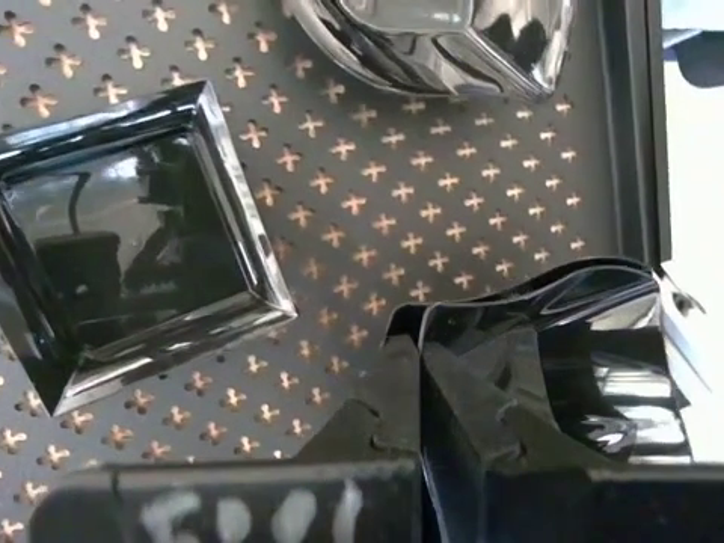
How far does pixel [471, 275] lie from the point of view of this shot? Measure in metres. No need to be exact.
Approximately 0.16m.

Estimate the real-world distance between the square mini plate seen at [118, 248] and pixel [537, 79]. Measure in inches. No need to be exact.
Roughly 5in in a straight line.

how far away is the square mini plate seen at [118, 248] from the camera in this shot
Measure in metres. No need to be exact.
0.13m.

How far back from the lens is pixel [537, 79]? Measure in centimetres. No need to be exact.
Depth: 13cm.

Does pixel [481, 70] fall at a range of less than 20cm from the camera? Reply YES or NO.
YES.

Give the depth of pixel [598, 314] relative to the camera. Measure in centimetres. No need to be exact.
I'd estimate 12cm.

